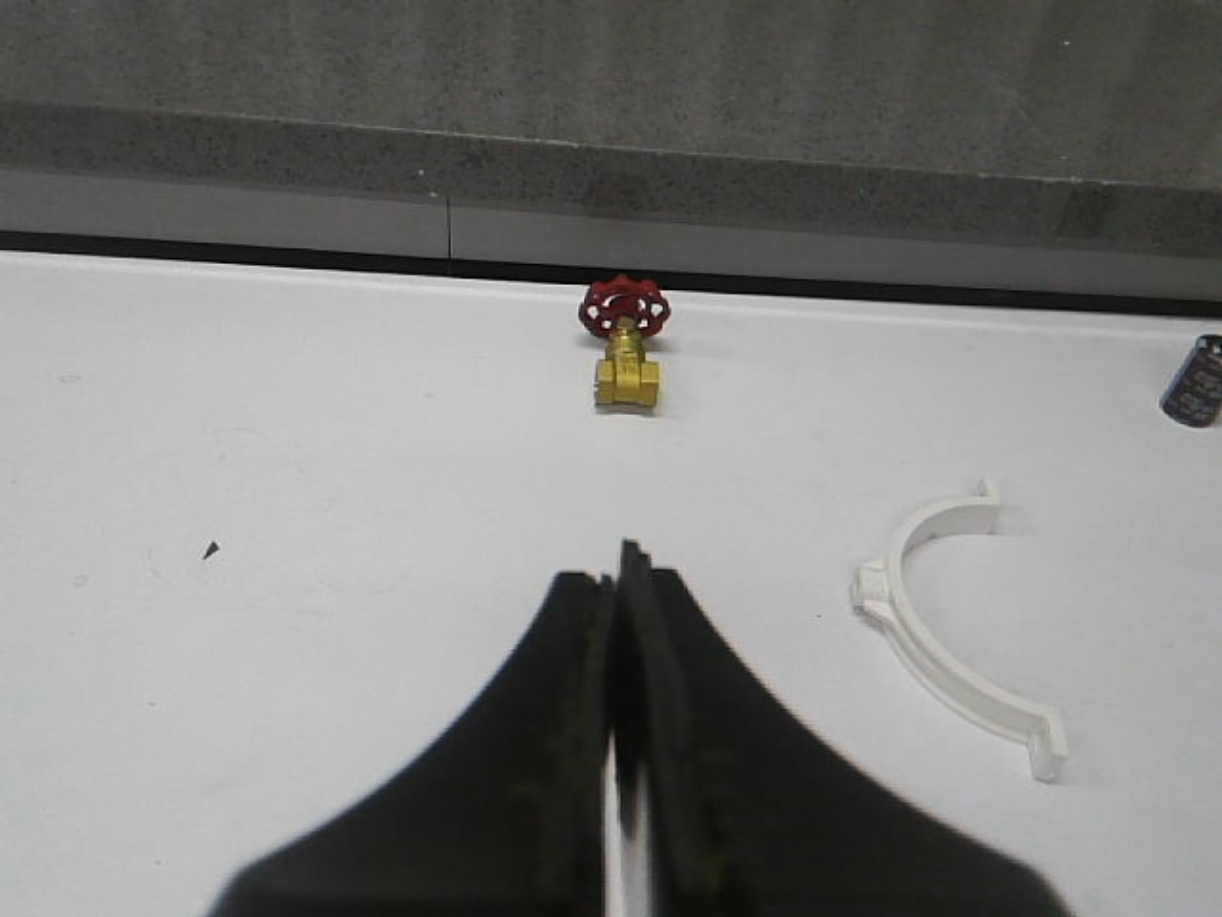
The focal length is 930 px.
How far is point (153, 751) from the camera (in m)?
0.344
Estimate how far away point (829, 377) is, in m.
0.548
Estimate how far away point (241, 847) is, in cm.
32.1
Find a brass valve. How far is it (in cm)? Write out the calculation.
Location: (625, 310)
Endpoints: (620, 401), (625, 275)
Span in the image = √((625 − 620)² + (401 − 275)²) = 126 px
True span ≈ 7.2 cm
Distance from the camera = focal length × true span ÷ span in the image = 930 × 7.2 ÷ 126 = 53.1 cm
